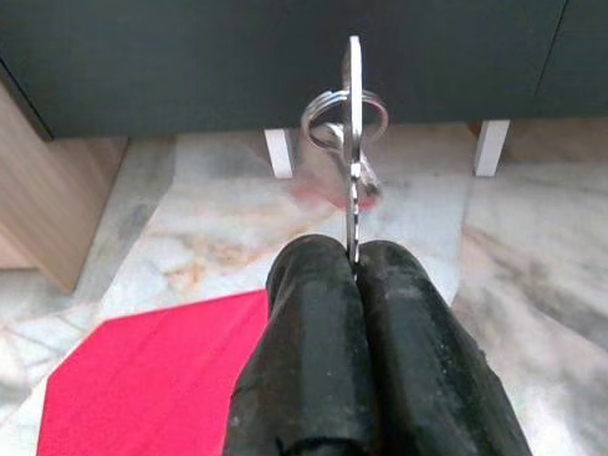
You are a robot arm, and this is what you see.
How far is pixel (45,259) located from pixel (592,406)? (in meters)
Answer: 0.876 m
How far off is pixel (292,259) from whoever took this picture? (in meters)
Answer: 0.082 m
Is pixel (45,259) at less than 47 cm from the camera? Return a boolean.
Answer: False
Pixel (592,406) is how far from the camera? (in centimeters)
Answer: 69.1 cm
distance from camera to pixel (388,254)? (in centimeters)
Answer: 8.2 cm
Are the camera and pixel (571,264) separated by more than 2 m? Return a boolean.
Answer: False
